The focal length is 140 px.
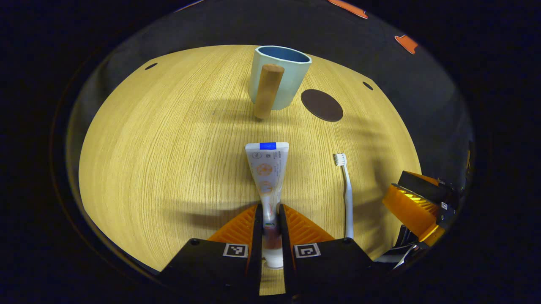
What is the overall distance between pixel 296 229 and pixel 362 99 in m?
0.440

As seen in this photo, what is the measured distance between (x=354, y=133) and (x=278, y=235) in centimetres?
25.6

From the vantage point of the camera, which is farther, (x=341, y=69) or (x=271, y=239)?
(x=341, y=69)

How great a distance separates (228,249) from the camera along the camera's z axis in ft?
0.217

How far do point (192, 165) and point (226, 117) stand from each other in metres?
0.101

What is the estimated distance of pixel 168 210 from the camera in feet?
0.440

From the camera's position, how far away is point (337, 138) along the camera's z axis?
0.227 metres

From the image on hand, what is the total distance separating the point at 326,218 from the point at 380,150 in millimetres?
227

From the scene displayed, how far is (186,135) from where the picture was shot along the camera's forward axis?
182 millimetres

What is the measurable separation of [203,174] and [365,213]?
27.8 cm

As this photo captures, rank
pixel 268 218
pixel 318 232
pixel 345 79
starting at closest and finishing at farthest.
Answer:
pixel 318 232 → pixel 268 218 → pixel 345 79

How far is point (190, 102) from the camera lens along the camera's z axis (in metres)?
0.208

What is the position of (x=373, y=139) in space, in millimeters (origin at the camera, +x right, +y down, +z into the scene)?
(243, -44, 252)

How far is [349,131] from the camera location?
242mm

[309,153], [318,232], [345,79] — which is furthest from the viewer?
[345,79]

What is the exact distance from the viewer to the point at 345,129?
24.1cm

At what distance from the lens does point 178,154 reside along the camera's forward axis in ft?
0.551

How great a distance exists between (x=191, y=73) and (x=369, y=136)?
1.584 feet

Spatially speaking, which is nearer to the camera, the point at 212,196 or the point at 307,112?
the point at 212,196

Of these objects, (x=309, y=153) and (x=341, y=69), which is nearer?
(x=309, y=153)

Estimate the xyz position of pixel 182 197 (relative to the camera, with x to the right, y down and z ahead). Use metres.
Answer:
(-0.120, 0.065, 0.146)

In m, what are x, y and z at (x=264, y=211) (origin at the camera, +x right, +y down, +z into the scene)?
(-0.006, 0.068, 0.133)

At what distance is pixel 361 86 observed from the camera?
364 mm
